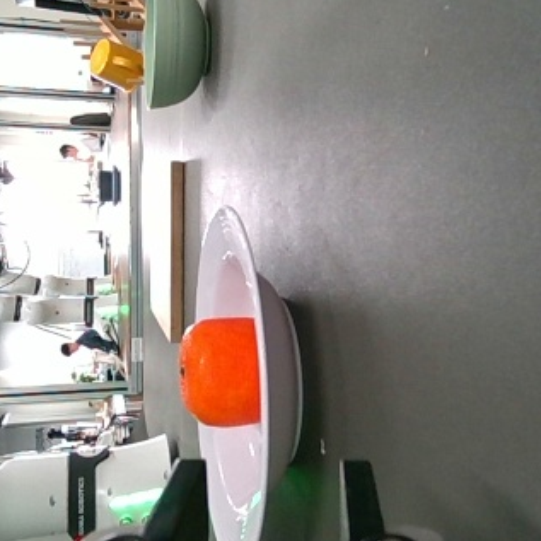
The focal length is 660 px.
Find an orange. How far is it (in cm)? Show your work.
Position in the image: (222, 371)
Edges: (217, 318), (223, 427)
Apparent span = √((223 − 217)² + (427 − 318)²) = 109 px
Real span ≈ 6.4 cm
Depth = focal length × real span / apparent span = 660 × 6.4 / 109 = 38.8 cm
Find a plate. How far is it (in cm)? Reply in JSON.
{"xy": [239, 246], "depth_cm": 36.5}
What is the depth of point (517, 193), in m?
0.18
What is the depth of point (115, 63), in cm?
109.9
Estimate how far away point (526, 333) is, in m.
0.18
